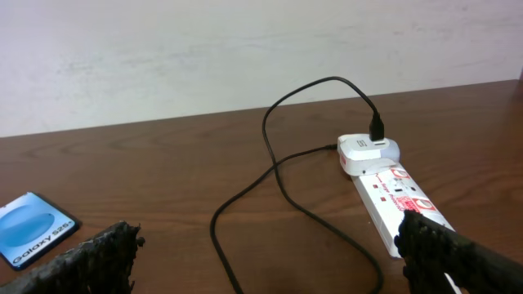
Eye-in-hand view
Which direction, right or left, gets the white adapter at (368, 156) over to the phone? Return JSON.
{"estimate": "left"}
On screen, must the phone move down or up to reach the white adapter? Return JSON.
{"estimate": "up"}
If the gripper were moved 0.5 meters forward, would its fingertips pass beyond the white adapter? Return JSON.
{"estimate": true}
